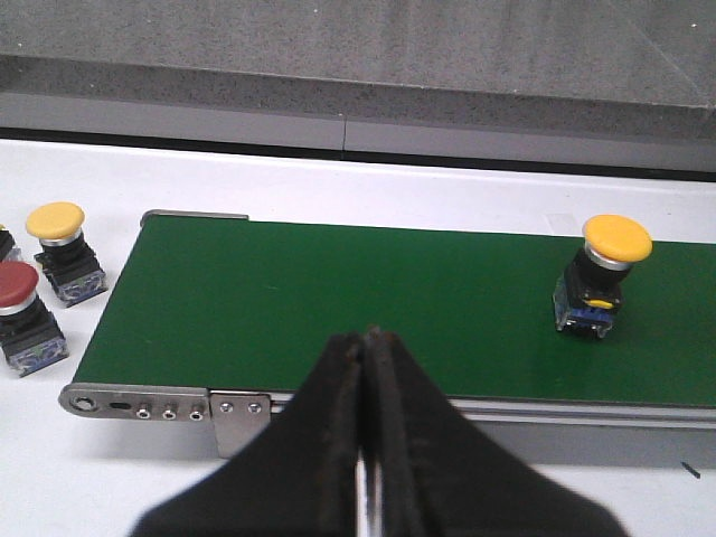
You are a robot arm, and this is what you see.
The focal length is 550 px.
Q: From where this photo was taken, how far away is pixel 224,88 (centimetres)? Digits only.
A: 56
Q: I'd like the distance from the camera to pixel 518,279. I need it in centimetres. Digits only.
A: 39
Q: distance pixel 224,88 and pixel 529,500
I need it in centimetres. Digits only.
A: 55
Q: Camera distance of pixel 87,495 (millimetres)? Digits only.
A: 326
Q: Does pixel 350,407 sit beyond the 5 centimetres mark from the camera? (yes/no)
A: Yes
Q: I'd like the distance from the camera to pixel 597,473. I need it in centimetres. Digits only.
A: 36
